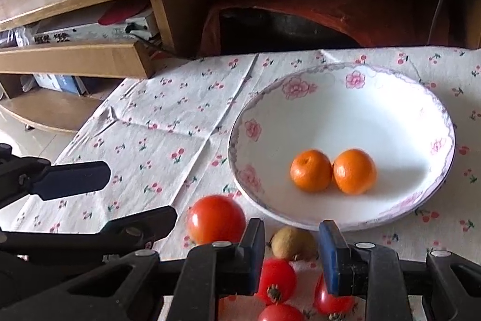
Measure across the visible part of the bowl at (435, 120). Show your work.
Physical span: about 18.1 cm
Edges: (228, 146), (455, 146)
Apparent span = 455 - 228 = 227 px
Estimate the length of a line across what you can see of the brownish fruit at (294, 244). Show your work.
Physical span: about 2.4 cm
Edges: (294, 227), (294, 261)
Apparent span = 261 - 227 = 34 px
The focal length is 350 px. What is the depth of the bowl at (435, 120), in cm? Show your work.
Distance = focal length * physical span / apparent span = 350 * 18.1 / 227 = 27.9 cm
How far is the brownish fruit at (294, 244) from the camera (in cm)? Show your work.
Distance = focal length * physical span / apparent span = 350 * 2.4 / 34 = 24.7 cm
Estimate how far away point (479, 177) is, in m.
0.264
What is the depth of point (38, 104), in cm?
73.8
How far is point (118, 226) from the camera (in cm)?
13.9
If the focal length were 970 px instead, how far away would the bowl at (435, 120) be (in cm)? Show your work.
Distance = focal length * physical span / apparent span = 970 * 18.1 / 227 = 77.3 cm
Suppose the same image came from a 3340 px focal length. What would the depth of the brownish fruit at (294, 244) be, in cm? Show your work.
Distance = focal length * physical span / apparent span = 3340 * 2.4 / 34 = 235.8 cm
